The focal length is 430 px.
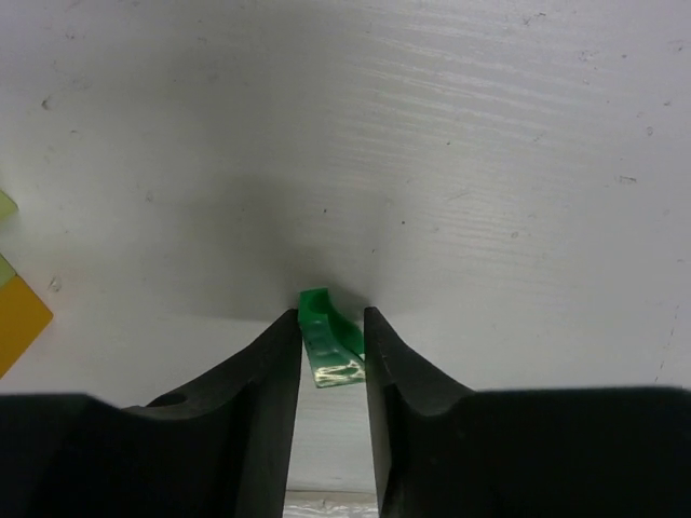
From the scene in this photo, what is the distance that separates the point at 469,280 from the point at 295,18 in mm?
96

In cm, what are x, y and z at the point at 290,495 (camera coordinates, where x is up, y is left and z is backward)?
(-11.5, 2.8, -20.8)

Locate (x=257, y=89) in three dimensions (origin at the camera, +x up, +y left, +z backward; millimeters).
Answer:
(45, 23, -111)

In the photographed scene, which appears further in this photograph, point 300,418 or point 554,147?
point 300,418

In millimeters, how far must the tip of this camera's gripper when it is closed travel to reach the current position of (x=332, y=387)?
38

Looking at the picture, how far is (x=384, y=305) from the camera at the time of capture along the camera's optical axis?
0.150 meters

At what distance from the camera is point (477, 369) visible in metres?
0.170

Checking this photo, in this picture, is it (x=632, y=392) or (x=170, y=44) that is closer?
(x=632, y=392)

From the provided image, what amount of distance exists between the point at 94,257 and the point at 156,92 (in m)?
0.058

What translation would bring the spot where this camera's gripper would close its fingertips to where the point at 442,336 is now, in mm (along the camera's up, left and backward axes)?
(-9, -41, -10)

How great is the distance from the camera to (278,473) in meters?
0.102

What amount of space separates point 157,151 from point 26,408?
0.322ft

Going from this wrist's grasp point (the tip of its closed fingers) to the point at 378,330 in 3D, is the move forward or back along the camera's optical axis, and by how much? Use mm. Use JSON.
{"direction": "back", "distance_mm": 32}

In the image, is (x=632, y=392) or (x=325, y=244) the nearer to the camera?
(x=632, y=392)

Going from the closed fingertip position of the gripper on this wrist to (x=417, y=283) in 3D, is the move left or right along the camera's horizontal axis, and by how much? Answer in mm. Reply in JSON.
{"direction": "right", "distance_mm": 29}

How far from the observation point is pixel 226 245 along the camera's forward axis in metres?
0.135

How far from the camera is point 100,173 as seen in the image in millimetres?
120

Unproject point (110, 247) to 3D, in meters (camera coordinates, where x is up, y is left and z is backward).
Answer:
(0.005, 0.074, -0.133)

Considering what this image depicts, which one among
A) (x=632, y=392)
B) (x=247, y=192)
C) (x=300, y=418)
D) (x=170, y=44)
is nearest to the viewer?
(x=632, y=392)

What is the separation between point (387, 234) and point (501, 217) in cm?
3.6

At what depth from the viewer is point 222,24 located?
0.102 metres

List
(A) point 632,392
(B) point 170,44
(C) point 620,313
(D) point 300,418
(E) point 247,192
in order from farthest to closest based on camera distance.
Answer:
(D) point 300,418
(C) point 620,313
(E) point 247,192
(B) point 170,44
(A) point 632,392

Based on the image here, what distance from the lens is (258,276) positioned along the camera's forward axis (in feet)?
0.464

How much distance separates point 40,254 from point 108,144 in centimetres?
4.6

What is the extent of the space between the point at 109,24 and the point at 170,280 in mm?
74

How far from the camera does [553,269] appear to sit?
5.74 inches

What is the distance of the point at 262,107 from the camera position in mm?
113
